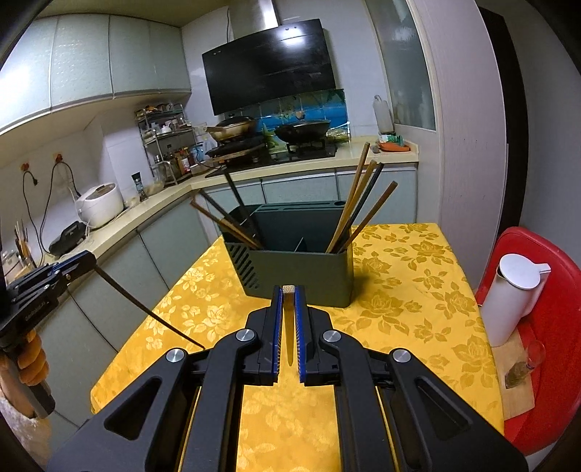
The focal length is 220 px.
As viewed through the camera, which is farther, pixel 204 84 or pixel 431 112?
pixel 204 84

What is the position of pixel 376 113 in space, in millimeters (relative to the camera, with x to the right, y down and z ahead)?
(553, -780, 1165)

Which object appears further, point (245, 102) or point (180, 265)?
point (245, 102)

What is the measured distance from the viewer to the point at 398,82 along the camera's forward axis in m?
0.872

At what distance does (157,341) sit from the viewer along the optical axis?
0.349m

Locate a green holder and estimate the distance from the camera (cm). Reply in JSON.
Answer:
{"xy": [301, 268], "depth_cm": 34.3}

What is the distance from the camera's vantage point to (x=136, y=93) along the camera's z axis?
0.893 metres

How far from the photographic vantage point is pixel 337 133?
1356 millimetres

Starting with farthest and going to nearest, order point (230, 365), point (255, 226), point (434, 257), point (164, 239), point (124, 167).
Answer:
point (124, 167) > point (164, 239) > point (434, 257) > point (255, 226) > point (230, 365)

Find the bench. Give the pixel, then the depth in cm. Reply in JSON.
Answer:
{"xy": [417, 275], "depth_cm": 37.7}

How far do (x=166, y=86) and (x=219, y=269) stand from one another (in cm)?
143.7

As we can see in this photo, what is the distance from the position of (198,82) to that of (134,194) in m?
0.992

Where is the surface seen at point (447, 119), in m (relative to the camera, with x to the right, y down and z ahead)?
(0.509, -0.380, 0.505)

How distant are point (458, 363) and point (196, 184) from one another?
1298 mm

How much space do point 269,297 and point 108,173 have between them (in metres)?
1.313

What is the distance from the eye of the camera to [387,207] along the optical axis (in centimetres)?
98.3

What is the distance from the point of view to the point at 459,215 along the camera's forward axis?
649 millimetres

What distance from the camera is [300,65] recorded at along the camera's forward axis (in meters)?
1.063

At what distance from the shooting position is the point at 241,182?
109.3 centimetres

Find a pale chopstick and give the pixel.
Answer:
[289, 333]
